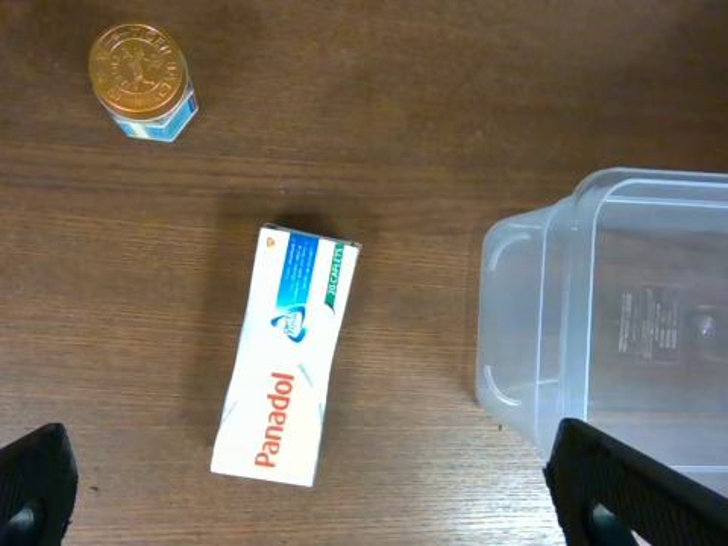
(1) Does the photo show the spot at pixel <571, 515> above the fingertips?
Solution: no
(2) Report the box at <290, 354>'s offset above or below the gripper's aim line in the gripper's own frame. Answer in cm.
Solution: 6.5 down
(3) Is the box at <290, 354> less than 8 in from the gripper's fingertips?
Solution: yes
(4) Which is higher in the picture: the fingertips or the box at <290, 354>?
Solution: the box at <290, 354>
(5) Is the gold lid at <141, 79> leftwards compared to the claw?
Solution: yes
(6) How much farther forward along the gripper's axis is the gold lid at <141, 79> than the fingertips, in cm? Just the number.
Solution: 15.1
